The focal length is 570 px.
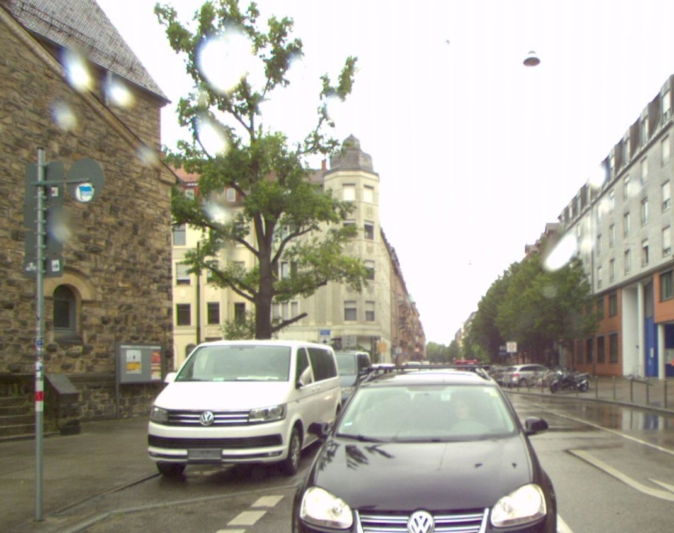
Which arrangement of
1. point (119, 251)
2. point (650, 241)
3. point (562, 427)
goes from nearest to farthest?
point (562, 427), point (119, 251), point (650, 241)

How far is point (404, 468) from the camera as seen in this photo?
4.01 meters

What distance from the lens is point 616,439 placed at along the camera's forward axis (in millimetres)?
11329

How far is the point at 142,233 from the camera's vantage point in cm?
1714

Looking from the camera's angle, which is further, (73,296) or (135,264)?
(135,264)

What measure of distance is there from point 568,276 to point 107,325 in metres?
36.9

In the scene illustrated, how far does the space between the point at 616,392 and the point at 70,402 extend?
78.0 feet

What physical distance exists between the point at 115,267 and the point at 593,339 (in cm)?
4425

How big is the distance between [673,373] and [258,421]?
3576 centimetres

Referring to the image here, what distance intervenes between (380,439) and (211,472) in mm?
2786

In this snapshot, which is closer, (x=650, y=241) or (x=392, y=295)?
(x=650, y=241)

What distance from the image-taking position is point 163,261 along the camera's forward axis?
17549 millimetres

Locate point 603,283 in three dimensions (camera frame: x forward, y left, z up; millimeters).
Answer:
(46022, -22866, -1338)

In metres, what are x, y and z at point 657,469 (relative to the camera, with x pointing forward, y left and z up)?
(7.93, -5.08, -3.14)

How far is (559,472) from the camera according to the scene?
7.86 m

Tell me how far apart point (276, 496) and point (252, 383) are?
2695 millimetres

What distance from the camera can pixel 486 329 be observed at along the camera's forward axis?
6869cm

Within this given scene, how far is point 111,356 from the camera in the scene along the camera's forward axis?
621 inches

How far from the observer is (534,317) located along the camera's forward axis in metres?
44.5

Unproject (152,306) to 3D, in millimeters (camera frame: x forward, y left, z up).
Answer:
(17004, 4851, -1254)

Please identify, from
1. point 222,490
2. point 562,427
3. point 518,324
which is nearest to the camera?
point 222,490

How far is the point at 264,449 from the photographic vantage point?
7.18 metres

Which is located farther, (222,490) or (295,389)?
(295,389)
